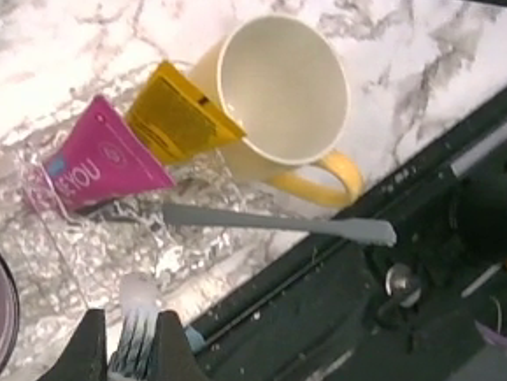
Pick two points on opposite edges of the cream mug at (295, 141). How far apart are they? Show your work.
Actual size ~ 11.7 cm
Opposite edges: (243, 23), (325, 206)
Apparent size = sqrt((325 - 243)**2 + (206 - 23)**2) = 201 px
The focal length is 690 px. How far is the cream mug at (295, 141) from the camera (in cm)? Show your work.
Depth = focal length * actual size / apparent size = 690 * 11.7 / 201 = 40.2 cm
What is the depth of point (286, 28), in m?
0.37
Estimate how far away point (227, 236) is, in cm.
45.2
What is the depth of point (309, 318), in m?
0.47
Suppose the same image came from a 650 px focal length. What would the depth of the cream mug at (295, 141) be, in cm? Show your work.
Depth = focal length * actual size / apparent size = 650 * 11.7 / 201 = 37.8 cm
